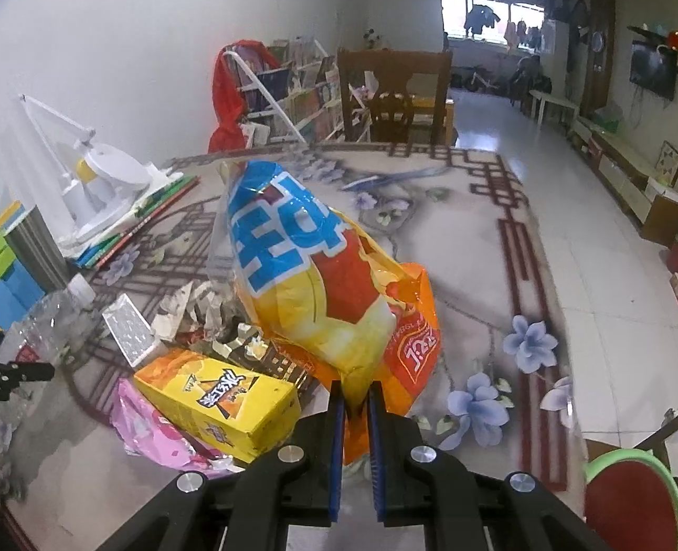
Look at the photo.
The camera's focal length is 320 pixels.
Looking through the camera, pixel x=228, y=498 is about 60 mm away.
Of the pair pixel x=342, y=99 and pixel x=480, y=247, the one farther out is pixel x=342, y=99.
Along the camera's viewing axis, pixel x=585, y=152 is 2415 mm out.
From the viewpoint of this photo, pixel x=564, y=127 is 3104 mm away.
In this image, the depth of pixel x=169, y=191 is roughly 582 mm.
